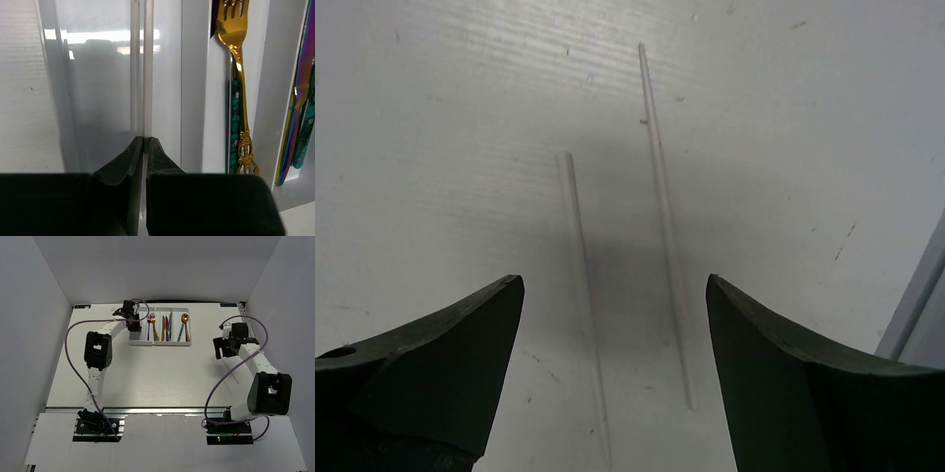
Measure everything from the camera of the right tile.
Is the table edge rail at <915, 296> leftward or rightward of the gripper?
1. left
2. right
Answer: 2. right
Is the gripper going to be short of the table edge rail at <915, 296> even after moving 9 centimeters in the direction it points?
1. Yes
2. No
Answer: 2. No
